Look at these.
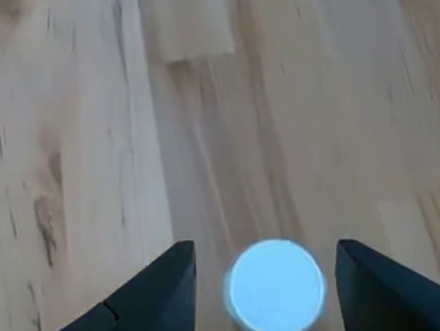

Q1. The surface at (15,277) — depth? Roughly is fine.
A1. approx. 19cm

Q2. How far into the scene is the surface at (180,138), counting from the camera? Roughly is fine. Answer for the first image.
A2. approx. 21cm

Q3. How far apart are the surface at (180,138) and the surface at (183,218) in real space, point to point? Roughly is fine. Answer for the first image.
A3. approx. 4cm

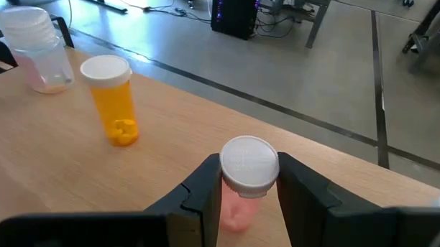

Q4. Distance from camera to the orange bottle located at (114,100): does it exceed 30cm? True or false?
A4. false

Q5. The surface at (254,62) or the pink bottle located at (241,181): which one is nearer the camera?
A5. the pink bottle located at (241,181)

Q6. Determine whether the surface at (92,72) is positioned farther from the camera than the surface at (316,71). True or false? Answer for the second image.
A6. false

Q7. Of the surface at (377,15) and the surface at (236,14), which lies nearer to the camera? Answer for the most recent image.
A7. the surface at (236,14)

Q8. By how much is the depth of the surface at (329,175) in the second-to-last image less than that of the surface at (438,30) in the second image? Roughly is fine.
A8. 206cm

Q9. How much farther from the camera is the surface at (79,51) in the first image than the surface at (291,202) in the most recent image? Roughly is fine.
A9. 15cm

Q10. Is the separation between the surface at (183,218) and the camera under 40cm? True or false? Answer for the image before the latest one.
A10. true

